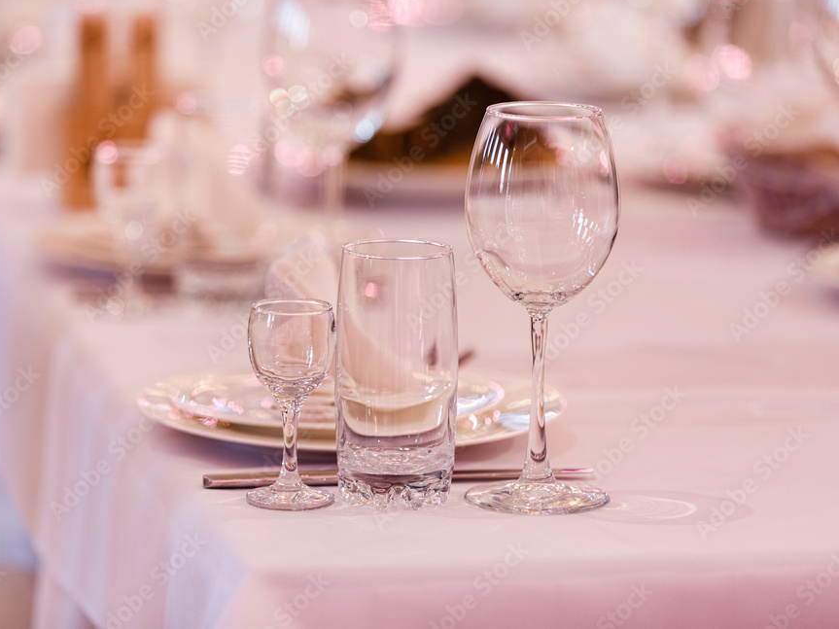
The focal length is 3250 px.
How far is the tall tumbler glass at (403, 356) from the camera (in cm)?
173.2
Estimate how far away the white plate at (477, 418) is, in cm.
185.6
